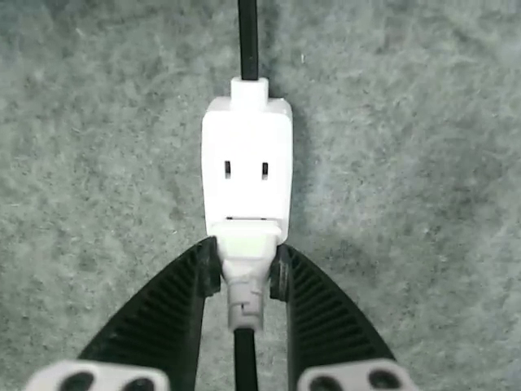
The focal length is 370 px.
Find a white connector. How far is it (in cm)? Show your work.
Pixel: (247, 154)
Endpoints: (247, 81), (247, 327)
Apparent size = 327 - 81 = 246 px
Real size ~ 7.4 cm
Depth = focal length * real size / apparent size = 370 * 7.4 / 246 = 11.1 cm
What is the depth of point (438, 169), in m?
0.131
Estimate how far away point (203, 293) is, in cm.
11.1
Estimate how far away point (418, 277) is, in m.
0.154
